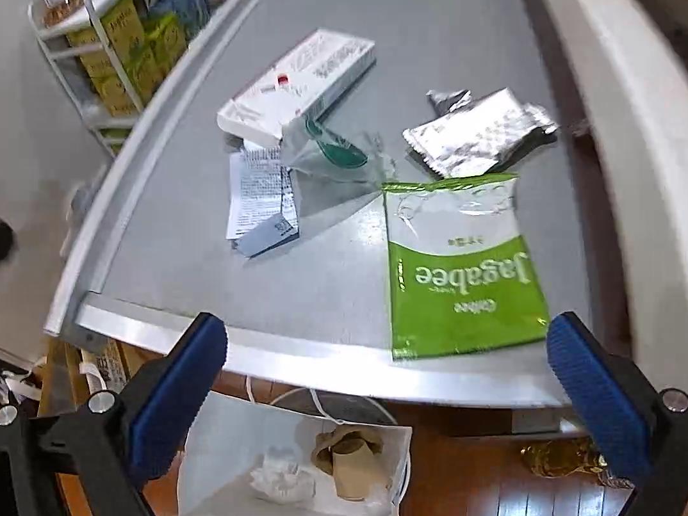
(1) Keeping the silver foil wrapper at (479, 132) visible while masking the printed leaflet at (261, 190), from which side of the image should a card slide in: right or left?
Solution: left
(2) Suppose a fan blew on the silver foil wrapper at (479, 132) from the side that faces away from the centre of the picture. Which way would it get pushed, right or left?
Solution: left
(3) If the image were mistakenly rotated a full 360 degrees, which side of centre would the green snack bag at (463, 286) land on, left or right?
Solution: right
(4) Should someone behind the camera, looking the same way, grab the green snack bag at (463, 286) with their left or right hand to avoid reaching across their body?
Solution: right
